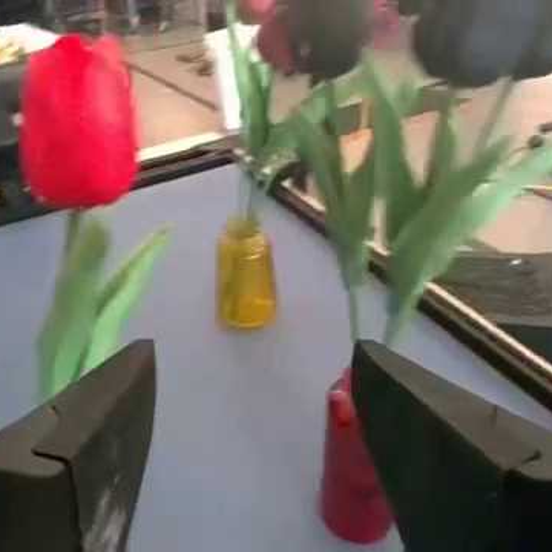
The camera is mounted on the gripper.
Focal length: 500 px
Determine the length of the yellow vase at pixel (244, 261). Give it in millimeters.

112

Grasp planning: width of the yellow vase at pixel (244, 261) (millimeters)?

59

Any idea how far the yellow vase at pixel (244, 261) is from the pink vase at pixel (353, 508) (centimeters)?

24.6

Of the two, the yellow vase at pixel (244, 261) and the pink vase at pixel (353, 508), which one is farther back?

yellow vase

